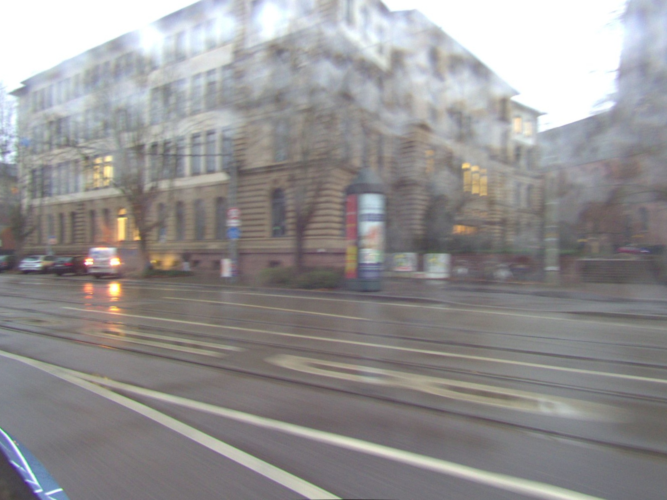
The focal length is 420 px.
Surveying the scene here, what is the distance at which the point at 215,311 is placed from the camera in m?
10.7

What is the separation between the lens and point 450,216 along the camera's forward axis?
2502 cm

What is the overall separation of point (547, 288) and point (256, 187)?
721 inches

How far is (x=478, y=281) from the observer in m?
21.9

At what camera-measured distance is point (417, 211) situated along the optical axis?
103 ft

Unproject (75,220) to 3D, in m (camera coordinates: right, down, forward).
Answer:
(-24.95, -2.78, 41.36)

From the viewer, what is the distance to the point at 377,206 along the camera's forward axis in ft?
56.2

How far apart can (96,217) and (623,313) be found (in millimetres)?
40659

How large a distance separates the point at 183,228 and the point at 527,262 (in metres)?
24.7

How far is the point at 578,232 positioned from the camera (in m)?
21.1

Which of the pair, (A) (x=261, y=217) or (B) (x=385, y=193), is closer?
(B) (x=385, y=193)

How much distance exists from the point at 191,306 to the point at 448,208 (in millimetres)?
15869

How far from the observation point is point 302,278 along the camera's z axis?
18203mm

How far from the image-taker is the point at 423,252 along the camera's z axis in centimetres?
2477

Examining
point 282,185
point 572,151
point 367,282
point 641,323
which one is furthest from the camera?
point 572,151

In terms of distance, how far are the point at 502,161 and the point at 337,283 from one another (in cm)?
3254

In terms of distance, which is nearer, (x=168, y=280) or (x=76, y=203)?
(x=168, y=280)

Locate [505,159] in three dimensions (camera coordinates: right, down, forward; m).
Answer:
(18.17, -9.32, 43.28)

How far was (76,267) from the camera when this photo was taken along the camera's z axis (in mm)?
30180

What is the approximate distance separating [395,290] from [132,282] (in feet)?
50.7

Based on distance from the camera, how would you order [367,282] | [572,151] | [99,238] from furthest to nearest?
[99,238] → [572,151] → [367,282]

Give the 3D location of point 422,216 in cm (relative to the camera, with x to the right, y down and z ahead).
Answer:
(560, -208, 2612)

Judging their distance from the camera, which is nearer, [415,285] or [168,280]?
[415,285]
